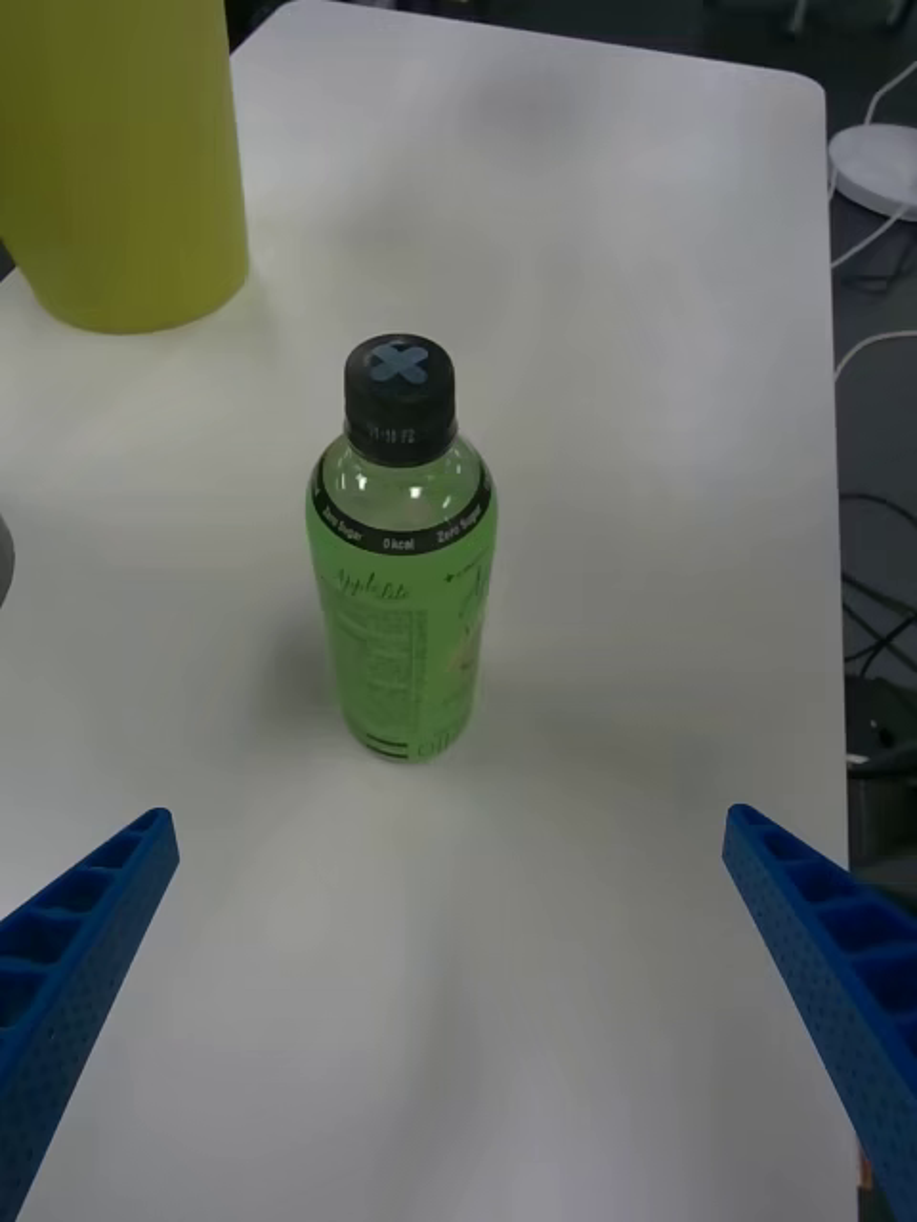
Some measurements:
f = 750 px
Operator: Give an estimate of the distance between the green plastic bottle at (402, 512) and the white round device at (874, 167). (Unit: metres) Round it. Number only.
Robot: 2.57
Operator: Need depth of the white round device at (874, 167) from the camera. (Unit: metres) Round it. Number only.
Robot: 2.12
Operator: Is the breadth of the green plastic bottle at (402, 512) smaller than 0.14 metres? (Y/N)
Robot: Y.
